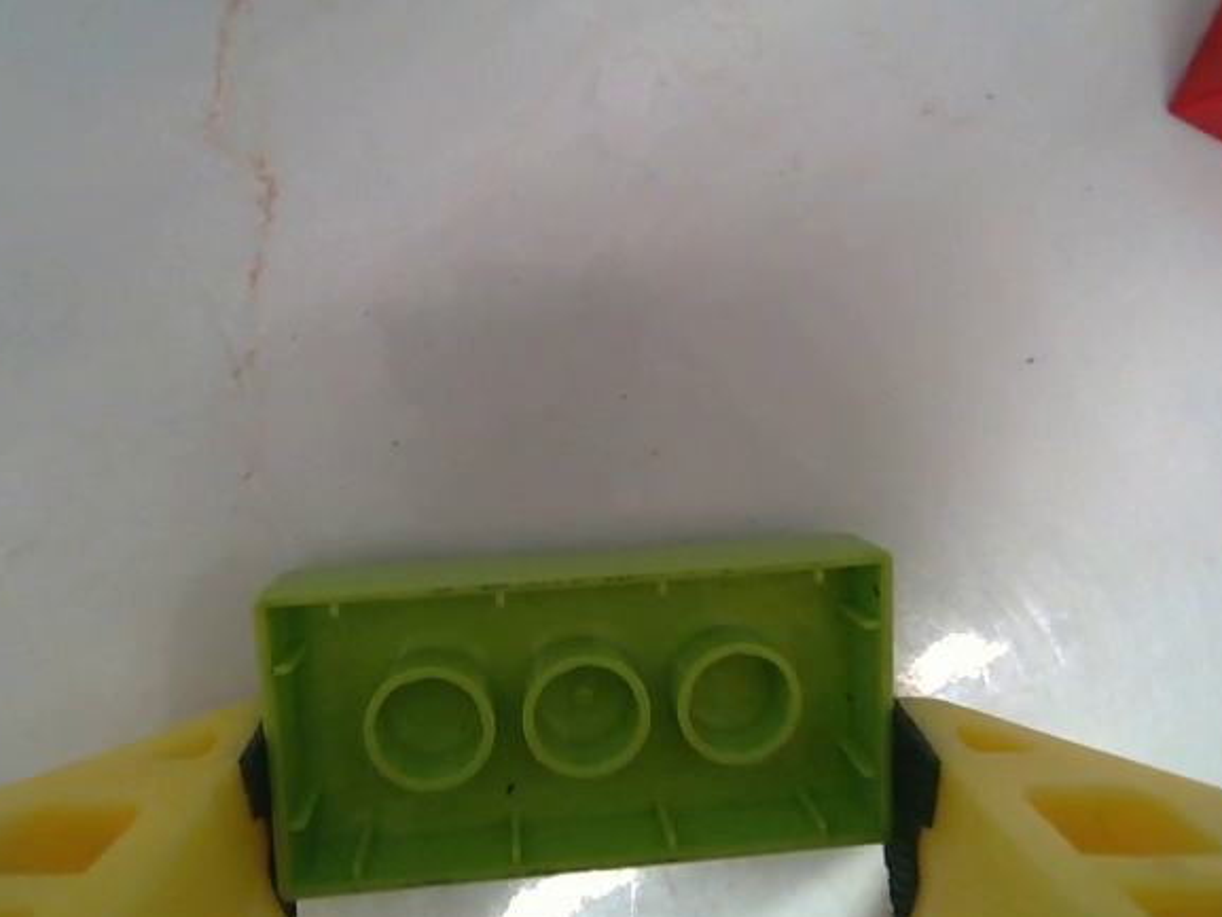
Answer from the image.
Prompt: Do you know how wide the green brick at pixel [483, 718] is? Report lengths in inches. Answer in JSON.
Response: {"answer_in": 1.3}

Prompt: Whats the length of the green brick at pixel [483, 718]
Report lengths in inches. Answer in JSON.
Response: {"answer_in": 2.5}

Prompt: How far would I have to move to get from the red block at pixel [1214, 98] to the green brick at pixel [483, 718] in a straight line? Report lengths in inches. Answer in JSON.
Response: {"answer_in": 4.1}

